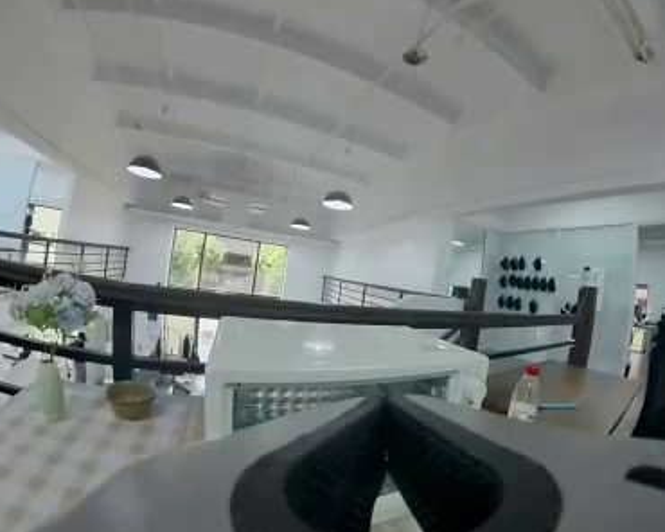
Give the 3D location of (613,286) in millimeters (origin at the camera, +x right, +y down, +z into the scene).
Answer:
(3670, 322, 2446)

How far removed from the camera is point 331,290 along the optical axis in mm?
6038

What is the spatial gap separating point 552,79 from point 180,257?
6.98m

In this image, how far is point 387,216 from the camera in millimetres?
4902

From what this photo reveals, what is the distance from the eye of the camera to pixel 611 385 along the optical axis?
82.3 cm

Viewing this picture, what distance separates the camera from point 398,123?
148.74 inches

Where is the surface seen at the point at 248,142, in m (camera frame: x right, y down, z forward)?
(-1.607, -2.272, 4.785)

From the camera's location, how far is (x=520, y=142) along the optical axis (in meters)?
2.47

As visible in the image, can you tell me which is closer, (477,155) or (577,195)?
(577,195)

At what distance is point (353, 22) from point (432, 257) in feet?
10.91

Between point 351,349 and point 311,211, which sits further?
point 311,211

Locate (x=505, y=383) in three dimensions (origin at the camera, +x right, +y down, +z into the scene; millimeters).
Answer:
(761, 545, 1014)

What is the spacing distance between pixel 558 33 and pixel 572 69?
53.2cm

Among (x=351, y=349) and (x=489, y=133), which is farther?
(x=489, y=133)

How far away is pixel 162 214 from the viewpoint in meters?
5.68

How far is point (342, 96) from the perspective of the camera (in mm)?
3430

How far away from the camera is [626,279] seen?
2.29 m

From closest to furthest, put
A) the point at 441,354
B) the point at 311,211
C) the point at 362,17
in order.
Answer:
the point at 441,354 < the point at 362,17 < the point at 311,211

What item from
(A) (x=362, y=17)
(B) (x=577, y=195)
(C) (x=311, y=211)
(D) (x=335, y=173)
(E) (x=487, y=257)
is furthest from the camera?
(C) (x=311, y=211)

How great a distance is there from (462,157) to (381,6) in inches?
86.67

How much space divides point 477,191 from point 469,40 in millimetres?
1782

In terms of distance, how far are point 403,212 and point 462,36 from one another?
288.6cm

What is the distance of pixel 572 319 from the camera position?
5.028 feet
